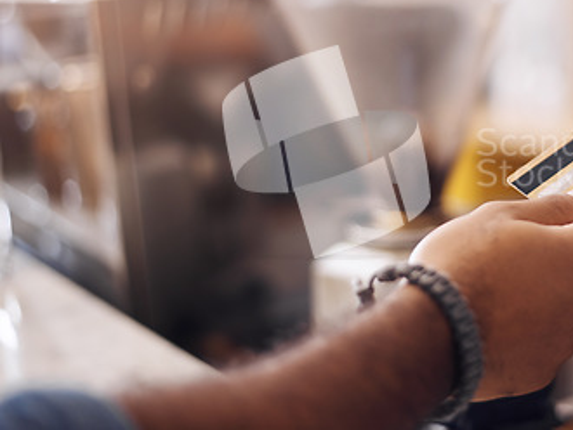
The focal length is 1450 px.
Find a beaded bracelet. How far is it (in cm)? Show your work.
Position in the image: (457, 328)
Edges: (407, 264), (474, 392)
Apparent size = √((474 − 407)² + (392 − 264)²) = 144 px
Physical size ≈ 7.5 cm
Depth = focal length × physical size / apparent size = 1450 × 7.5 / 144 = 75.5 cm
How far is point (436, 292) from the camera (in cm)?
74.7
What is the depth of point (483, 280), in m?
0.764
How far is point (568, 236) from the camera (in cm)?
79.3
